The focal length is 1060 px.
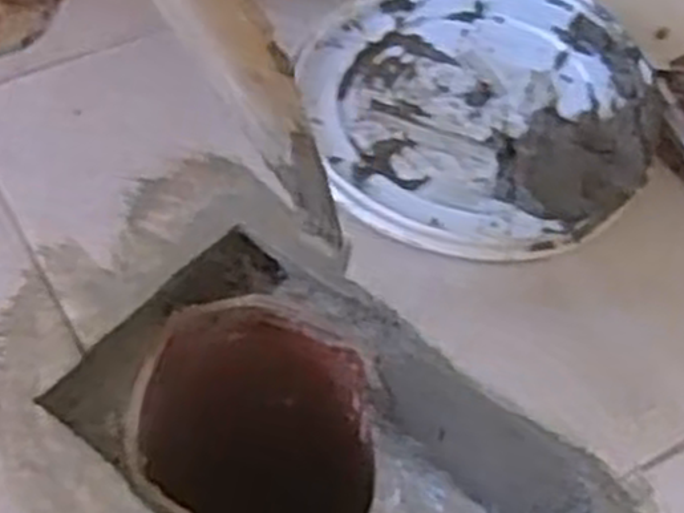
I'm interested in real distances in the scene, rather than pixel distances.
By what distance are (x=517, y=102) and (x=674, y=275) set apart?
11.0 centimetres

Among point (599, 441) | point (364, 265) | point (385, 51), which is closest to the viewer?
point (599, 441)

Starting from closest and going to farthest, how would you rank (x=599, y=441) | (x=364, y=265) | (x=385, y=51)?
(x=599, y=441), (x=364, y=265), (x=385, y=51)

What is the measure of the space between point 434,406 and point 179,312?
0.368ft

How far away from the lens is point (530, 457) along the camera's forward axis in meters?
0.413

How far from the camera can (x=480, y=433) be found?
1.398ft

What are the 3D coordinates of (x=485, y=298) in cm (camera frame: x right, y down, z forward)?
(6.0, 1.8, 44.6)

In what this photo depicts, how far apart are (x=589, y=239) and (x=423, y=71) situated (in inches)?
4.74

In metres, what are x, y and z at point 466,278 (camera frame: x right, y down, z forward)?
(0.053, 0.009, 0.451)

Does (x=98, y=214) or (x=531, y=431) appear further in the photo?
(x=98, y=214)

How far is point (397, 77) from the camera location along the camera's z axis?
0.512 m

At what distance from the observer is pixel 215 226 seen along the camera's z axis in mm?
453

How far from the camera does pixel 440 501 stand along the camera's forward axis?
0.453 meters

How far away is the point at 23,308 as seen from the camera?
42.2 centimetres

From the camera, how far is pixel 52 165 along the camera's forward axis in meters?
0.467

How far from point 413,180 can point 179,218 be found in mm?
103

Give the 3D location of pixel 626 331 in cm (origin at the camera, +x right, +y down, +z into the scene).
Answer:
(11.7, 3.1, 43.7)

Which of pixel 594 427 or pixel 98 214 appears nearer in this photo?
pixel 594 427

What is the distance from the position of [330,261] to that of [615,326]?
0.399 ft

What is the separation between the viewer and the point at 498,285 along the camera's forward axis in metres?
0.450

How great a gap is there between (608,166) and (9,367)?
264mm

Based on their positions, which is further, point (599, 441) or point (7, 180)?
point (7, 180)

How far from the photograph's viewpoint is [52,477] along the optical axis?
37.9cm
